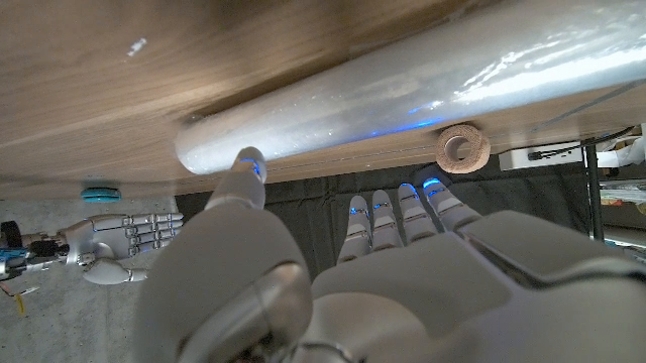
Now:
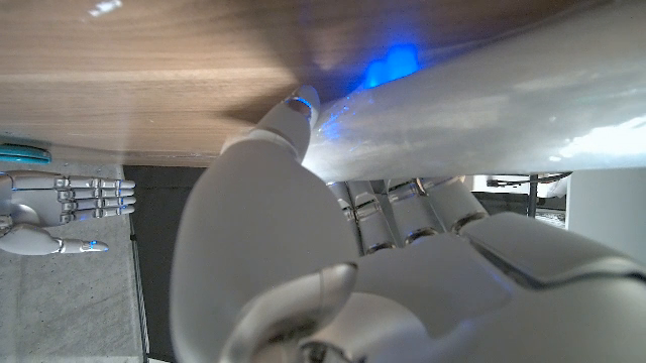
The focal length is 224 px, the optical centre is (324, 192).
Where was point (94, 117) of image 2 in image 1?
[146, 148]
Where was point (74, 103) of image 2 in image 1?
[130, 137]
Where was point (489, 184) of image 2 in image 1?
[530, 157]
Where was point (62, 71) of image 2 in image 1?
[118, 108]
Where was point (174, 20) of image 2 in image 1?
[183, 44]
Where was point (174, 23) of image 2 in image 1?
[183, 47]
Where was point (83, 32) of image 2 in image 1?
[127, 71]
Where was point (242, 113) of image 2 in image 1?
hidden
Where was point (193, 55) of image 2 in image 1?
[203, 72]
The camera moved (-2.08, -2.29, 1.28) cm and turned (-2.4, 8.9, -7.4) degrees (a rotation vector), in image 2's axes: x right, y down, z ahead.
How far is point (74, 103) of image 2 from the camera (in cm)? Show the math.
Match in image 1: (130, 137)
Lens distortion: small, but non-square pixels can throw off triangulation
Depth ≈ 18.8 cm
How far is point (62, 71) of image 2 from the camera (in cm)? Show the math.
Match in image 1: (118, 108)
Lens distortion: small, but non-square pixels can throw off triangulation
Depth ≈ 13.3 cm
